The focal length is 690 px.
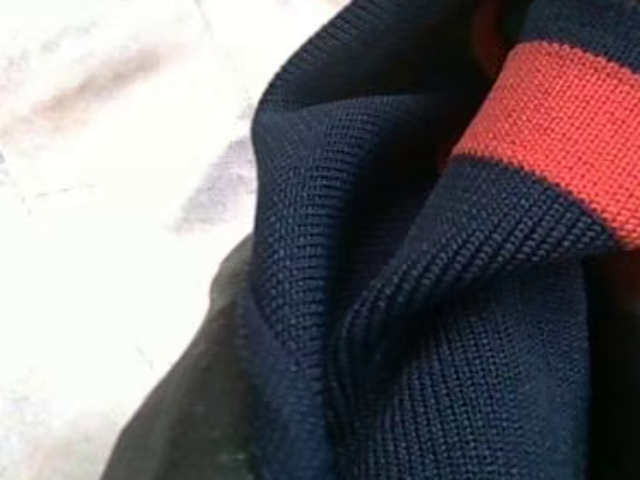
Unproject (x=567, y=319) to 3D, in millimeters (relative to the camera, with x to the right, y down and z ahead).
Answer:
(24, 8, 65)

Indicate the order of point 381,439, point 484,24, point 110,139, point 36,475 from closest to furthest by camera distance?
point 381,439
point 484,24
point 36,475
point 110,139

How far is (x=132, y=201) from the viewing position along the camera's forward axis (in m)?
0.850

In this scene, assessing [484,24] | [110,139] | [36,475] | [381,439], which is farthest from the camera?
[110,139]

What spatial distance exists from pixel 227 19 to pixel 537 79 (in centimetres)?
99.0

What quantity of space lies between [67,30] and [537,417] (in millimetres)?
966

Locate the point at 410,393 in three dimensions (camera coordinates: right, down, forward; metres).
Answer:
(0.008, 0.013, 0.060)

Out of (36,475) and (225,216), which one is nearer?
(36,475)

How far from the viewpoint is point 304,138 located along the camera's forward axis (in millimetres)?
77

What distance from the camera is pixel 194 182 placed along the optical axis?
0.882 m

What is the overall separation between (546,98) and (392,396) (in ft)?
0.100

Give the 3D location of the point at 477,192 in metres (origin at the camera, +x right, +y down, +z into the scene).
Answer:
(0.014, -0.004, 0.061)

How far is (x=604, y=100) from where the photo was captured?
6.0 centimetres

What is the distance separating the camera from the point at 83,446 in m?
0.716

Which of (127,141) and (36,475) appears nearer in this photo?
(36,475)

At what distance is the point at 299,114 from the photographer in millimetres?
84

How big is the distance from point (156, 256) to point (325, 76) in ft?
2.513

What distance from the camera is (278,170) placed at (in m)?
0.075

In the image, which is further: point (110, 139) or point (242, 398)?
point (110, 139)

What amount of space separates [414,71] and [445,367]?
0.135 ft

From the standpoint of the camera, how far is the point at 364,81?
0.283 ft

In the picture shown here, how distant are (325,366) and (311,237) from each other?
0.013 m

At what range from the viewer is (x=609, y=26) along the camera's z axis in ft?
0.198
